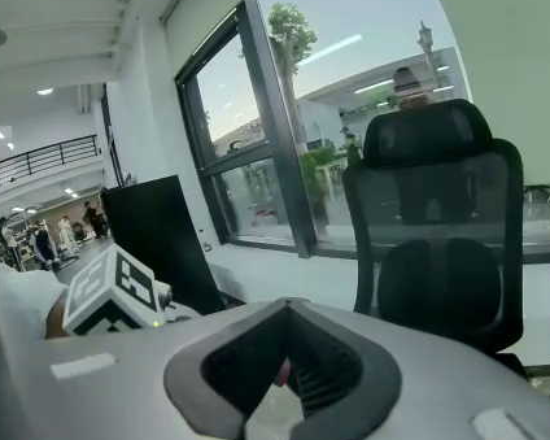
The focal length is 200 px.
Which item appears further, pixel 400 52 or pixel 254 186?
pixel 254 186

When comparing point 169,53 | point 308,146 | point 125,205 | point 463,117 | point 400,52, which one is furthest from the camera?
point 169,53

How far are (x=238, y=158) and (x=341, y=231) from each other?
32.56 inches

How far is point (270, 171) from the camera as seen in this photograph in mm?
1238

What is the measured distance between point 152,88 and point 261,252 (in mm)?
1620

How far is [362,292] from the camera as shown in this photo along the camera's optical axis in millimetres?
500

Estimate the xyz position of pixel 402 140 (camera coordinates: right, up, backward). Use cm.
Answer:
(35.8, 22.0, -45.6)

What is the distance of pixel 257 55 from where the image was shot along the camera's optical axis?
0.86 metres

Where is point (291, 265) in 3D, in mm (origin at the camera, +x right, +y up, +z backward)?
(94, -271, -1151)

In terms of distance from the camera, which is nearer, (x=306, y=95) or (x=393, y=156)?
(x=393, y=156)

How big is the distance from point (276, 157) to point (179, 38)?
1.39 meters

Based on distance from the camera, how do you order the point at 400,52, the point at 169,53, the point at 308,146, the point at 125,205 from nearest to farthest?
the point at 400,52 → the point at 125,205 → the point at 308,146 → the point at 169,53

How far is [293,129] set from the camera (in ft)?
3.36

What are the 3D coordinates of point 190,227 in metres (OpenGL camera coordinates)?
(-0.474, -0.047, -1.064)

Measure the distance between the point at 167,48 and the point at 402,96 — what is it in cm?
195.8

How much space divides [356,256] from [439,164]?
65.5cm

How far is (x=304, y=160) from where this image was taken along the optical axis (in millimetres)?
1065

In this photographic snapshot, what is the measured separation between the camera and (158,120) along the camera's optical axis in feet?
4.57

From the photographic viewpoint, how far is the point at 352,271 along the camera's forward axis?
2.970 feet

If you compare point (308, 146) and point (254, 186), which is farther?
point (254, 186)

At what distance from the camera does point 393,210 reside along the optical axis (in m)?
0.49

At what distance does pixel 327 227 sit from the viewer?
112.8 cm

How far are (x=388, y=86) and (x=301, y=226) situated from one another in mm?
822
